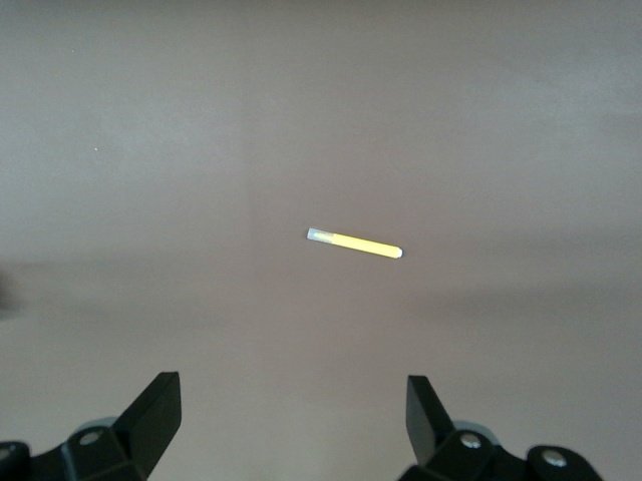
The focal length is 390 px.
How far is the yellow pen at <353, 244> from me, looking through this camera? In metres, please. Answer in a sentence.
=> The range from the camera to the yellow pen at <353, 244> is 0.540 m.
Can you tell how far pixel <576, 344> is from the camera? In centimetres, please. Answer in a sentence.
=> The estimated depth of pixel <576, 344> from the camera is 54.4 cm.
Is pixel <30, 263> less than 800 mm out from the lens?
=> yes
